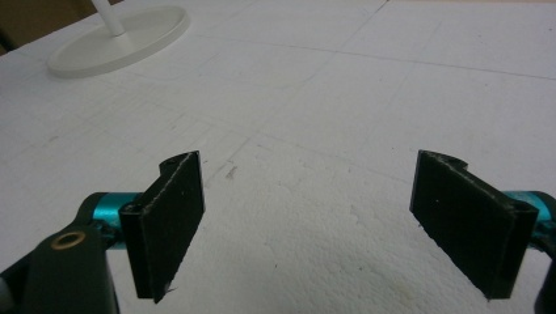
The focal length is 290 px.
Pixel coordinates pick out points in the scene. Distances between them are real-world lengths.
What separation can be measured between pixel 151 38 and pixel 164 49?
29 millimetres

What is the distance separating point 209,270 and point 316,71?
186 mm

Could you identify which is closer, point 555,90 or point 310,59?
point 555,90

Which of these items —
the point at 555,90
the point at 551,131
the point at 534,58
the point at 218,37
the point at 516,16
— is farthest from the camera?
the point at 218,37

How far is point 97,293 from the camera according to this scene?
4.7 cm

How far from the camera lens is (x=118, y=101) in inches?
11.48

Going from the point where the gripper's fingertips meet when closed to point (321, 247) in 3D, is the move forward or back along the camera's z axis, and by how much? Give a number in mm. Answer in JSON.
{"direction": "forward", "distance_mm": 24}

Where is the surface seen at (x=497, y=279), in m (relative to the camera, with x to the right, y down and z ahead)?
(0.051, 0.028, 0.065)

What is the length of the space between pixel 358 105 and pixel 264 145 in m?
0.075

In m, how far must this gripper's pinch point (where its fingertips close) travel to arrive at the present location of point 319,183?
0.054

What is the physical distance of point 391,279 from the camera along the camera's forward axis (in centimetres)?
12.0

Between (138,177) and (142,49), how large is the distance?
0.231 metres

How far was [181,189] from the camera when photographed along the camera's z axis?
0.277 ft

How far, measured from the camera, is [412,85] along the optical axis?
0.210 m

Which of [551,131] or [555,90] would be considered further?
[555,90]

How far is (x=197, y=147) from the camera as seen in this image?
0.211 meters

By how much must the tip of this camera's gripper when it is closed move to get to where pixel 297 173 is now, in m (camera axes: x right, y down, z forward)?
(0.003, 0.004, 0.060)

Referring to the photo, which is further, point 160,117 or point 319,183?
point 160,117

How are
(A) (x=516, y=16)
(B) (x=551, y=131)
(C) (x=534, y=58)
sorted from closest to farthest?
(B) (x=551, y=131)
(C) (x=534, y=58)
(A) (x=516, y=16)

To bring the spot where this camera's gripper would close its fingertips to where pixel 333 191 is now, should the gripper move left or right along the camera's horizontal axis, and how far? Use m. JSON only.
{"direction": "right", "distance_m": 0.022}

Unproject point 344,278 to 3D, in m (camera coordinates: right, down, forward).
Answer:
(0.029, 0.053, 0.124)

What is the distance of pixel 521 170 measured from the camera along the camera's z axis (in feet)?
0.468

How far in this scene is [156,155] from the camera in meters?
0.214

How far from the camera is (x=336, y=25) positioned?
1.025 feet

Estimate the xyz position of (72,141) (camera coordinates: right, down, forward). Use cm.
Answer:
(-18.3, -1.3, 25.3)

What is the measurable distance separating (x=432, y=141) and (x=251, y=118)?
0.126 meters

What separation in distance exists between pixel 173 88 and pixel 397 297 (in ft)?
0.860
